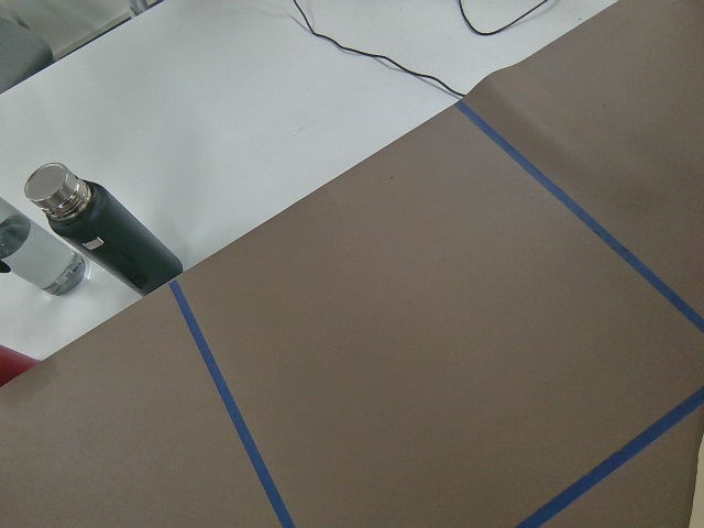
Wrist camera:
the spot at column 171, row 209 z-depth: 30 in
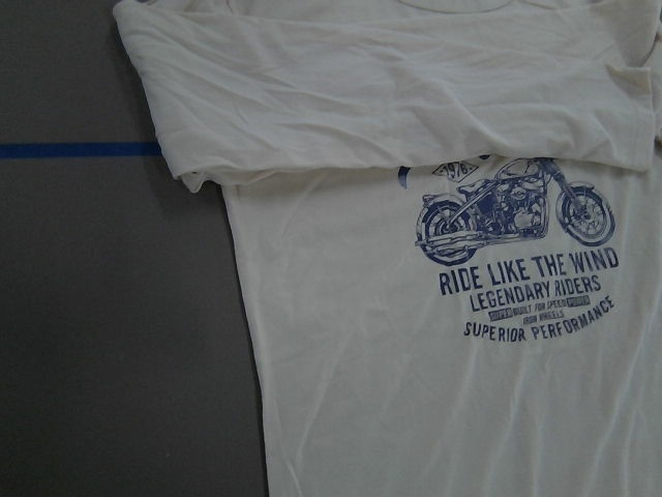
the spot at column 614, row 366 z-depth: 14 in
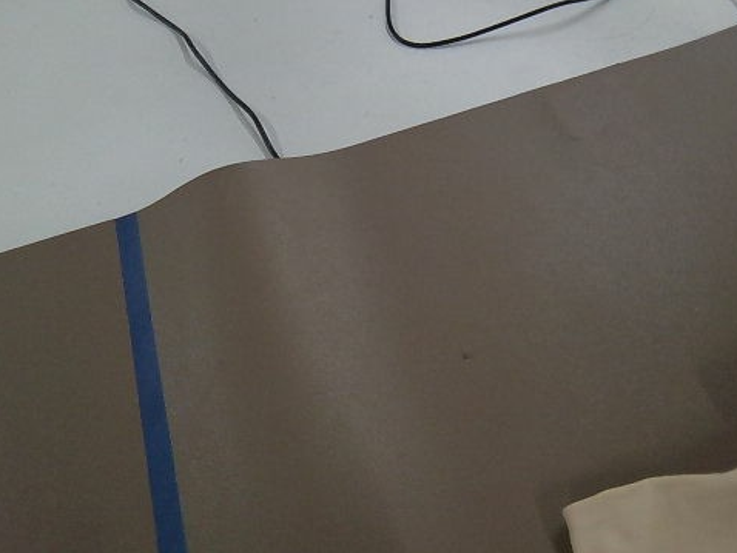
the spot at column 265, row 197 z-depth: 13 in
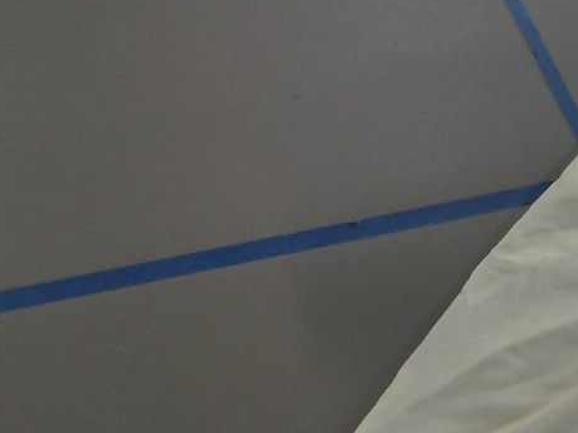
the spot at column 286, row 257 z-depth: 11 in
